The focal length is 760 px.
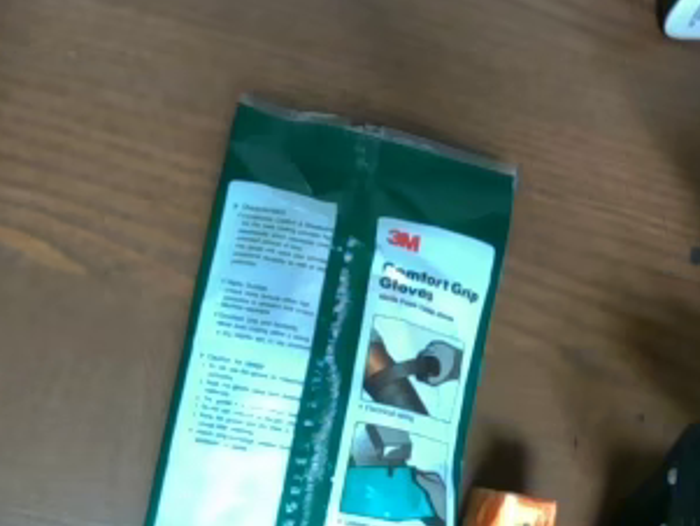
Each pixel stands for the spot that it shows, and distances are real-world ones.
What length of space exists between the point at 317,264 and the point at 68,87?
0.164 meters

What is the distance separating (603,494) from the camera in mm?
377

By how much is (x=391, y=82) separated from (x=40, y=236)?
0.646 feet

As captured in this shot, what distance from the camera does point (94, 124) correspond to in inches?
15.05

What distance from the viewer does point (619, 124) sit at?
1.404ft

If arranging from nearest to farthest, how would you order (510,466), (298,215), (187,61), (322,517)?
1. (322,517)
2. (298,215)
3. (510,466)
4. (187,61)

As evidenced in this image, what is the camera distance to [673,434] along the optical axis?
0.391 meters

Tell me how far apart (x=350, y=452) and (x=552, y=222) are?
17.5 centimetres

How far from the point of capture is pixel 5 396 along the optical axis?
1.133ft

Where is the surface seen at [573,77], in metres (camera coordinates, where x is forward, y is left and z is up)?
(0.430, -0.123, 0.102)

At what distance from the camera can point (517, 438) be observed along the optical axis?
377 millimetres

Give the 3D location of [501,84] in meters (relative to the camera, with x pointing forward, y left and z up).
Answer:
(0.423, -0.082, 0.096)

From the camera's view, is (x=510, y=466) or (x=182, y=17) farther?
(x=182, y=17)

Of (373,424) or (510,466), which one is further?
(510,466)

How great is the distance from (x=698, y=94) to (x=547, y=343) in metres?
0.174

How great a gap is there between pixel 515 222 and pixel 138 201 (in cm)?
19.5

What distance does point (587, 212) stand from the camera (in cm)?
41.2

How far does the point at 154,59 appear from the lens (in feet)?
1.297

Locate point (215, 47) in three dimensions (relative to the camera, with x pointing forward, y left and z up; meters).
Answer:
(0.402, 0.071, 0.111)

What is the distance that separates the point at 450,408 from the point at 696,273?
172mm

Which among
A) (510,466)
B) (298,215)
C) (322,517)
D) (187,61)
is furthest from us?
(187,61)

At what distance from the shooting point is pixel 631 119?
43.0 cm

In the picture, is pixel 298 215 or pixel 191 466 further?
pixel 298 215
